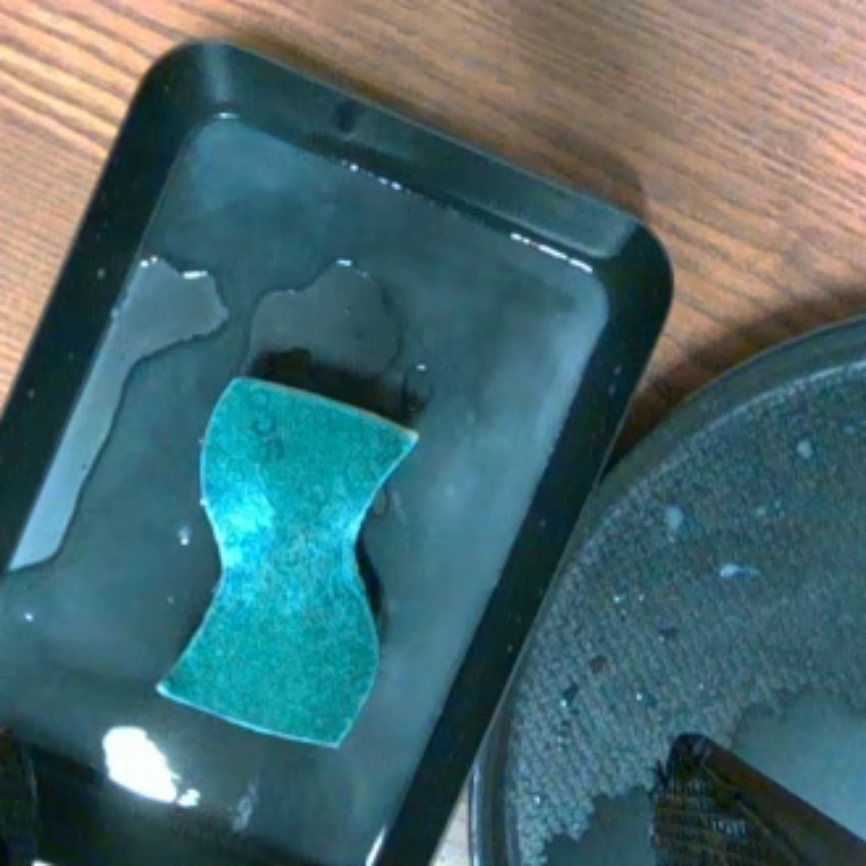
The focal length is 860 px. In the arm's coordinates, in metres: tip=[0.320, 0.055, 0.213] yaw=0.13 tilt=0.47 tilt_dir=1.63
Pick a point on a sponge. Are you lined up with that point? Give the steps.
Sponge: pixel (290, 564)
Spot straight below the gripper: (321, 582)
Offset right in the picture ≈ -0.010 m
Offset up in the picture ≈ 0.005 m
Picture right, in the arm's axes = (cos(yaw), sin(yaw)) = (cos(0.13), sin(0.13)) = (0.992, 0.130)
Picture up, in the arm's axes = (-sin(yaw), cos(yaw)) = (-0.130, 0.992)
Move = offset right × picture right + offset up × picture up = -0.010 × (0.992, 0.130) + 0.005 × (-0.130, 0.992) = (-0.011, 0.004) m
Goal = tip + move = (0.320, 0.055) + (-0.011, 0.004) = (0.309, 0.059) m
Distance to move = √((-0.011)² + 0.004²) = 0.012 m
Lined up (within 0.02 m)? 0.012 < 0.02, so yes
